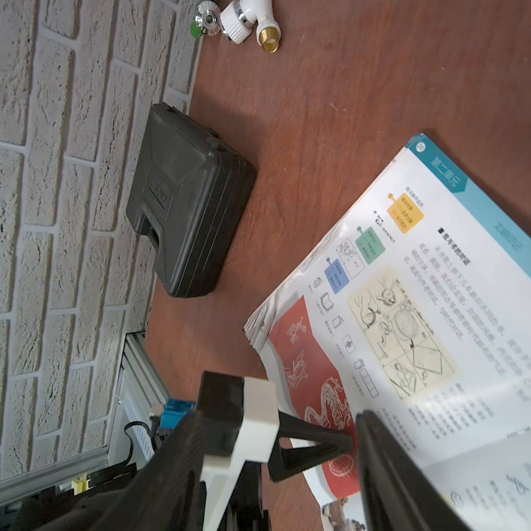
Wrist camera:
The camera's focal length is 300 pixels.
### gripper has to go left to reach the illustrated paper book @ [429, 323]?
no

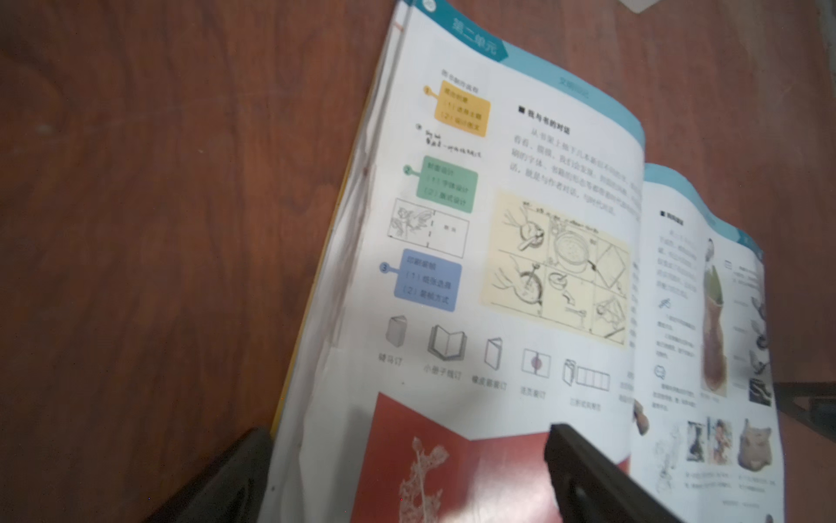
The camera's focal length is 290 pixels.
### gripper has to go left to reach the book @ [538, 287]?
no

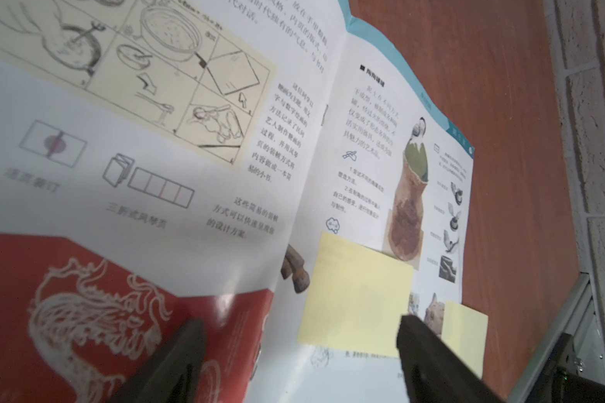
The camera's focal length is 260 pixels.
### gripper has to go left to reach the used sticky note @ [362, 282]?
no

